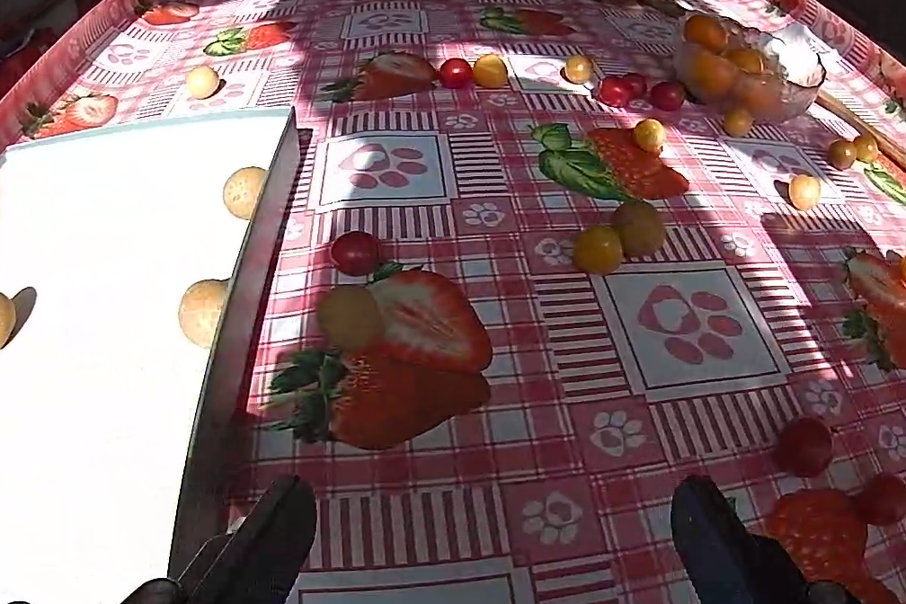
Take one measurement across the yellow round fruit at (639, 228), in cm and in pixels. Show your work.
Physical size: about 2.6 cm
Opposite edges: (628, 200), (650, 254)
Apparent size = sqrt((650 - 628)^2 + (254 - 200)^2) = 58 px
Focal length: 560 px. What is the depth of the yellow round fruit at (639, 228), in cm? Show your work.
Distance from the camera = focal length * physical size / apparent size = 560 * 2.6 / 58 = 25.1 cm
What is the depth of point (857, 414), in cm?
19.8
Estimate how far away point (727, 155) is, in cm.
32.0
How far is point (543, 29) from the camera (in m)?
0.44
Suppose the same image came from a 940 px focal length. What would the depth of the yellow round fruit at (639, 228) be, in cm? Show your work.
Distance from the camera = focal length * physical size / apparent size = 940 * 2.6 / 58 = 42.1 cm
